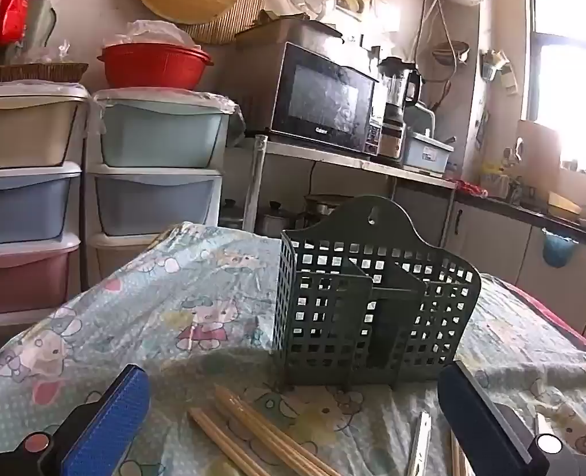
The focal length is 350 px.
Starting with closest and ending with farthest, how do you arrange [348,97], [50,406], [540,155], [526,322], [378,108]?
[50,406], [526,322], [348,97], [378,108], [540,155]

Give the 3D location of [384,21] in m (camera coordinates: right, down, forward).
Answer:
(0.469, -1.137, 1.551)

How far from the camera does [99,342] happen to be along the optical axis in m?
0.29

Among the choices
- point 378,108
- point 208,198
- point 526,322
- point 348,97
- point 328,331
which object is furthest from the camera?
point 378,108

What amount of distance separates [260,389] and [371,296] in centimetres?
11.7

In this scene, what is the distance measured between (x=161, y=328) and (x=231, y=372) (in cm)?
10.2

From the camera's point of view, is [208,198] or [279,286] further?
[208,198]

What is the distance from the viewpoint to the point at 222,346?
12.89 inches

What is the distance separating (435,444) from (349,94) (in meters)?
1.02

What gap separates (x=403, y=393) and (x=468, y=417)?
234 mm

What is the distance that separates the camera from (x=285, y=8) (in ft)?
3.89

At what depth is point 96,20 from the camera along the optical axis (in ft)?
2.58

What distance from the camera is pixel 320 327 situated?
27.2 centimetres

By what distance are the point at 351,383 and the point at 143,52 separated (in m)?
0.78

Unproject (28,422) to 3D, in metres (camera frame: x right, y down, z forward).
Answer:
(-0.185, 0.122, 0.169)

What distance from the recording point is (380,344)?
0.29 metres

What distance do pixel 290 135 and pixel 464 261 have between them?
71.2 centimetres

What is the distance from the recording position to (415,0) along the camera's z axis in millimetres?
1631

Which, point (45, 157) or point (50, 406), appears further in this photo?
point (45, 157)

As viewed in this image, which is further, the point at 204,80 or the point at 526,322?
the point at 204,80

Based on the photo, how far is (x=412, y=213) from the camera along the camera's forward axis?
1.82 m

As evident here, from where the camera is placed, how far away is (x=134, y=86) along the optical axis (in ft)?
2.33

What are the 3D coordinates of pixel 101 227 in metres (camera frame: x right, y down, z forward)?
(-0.442, -0.032, 0.739)
